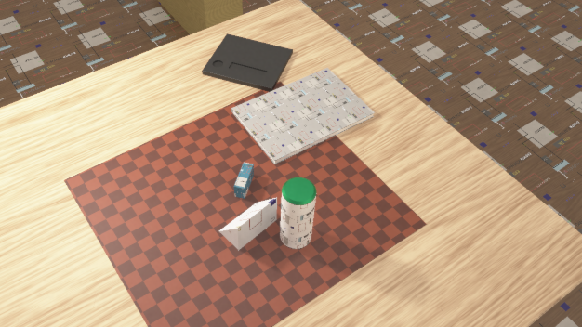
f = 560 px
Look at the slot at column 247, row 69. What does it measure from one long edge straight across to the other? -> Around 0.021 metres.
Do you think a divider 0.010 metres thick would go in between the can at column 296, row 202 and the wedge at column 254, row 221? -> Yes.
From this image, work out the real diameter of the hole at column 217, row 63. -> Around 0.023 metres.
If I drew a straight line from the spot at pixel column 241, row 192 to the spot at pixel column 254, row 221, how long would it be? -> Around 0.091 metres.
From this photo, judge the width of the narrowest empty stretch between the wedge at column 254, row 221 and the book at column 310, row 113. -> Around 0.094 metres.
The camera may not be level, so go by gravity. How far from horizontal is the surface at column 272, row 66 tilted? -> Around 0 deg.
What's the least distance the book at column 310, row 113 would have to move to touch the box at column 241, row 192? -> Around 0.046 metres.
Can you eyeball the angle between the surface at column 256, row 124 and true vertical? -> Around 90 deg.
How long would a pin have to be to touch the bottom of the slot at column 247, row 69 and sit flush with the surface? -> Around 0.003 metres.
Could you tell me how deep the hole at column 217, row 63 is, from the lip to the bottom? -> Around 0.004 metres.
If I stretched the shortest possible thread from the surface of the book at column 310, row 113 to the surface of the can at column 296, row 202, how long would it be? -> Around 0.136 metres.
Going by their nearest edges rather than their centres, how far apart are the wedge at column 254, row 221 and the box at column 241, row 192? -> Around 0.020 metres.
